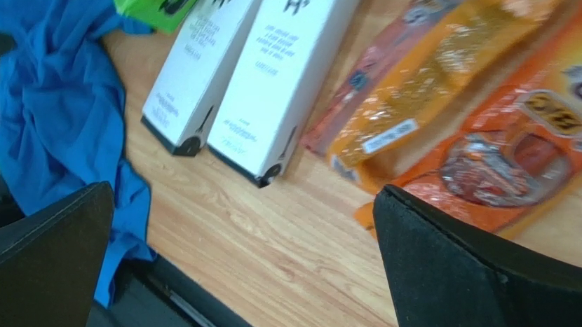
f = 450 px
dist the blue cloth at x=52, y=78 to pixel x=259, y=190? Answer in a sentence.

The segment joining the blue cloth at x=52, y=78 and pixel x=259, y=190 has a length of 282 mm.

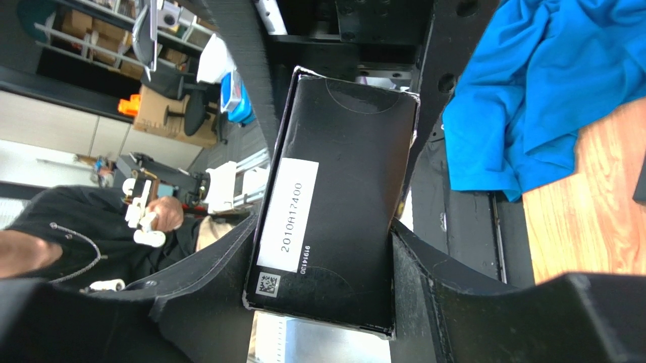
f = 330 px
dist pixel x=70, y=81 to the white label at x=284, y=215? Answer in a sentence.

The segment joining pixel x=70, y=81 and the white label at x=284, y=215 has a length of 4933 mm.

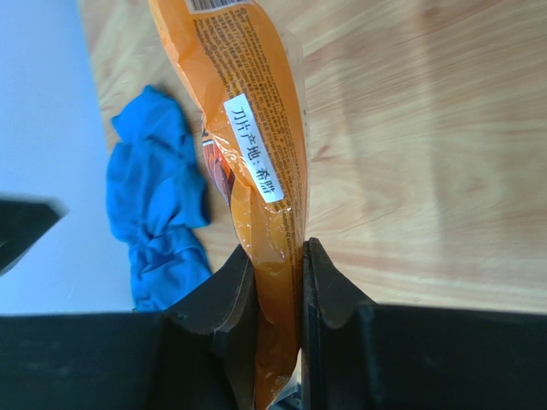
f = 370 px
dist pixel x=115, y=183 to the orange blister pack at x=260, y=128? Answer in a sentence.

The segment joining pixel x=115, y=183 and the orange blister pack at x=260, y=128 has a length of 473 mm.

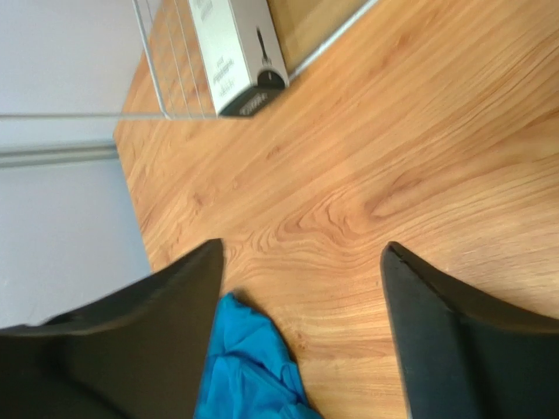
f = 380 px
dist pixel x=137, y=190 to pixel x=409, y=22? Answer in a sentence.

The segment joining pixel x=137, y=190 and pixel x=409, y=22 has a length of 591 mm.

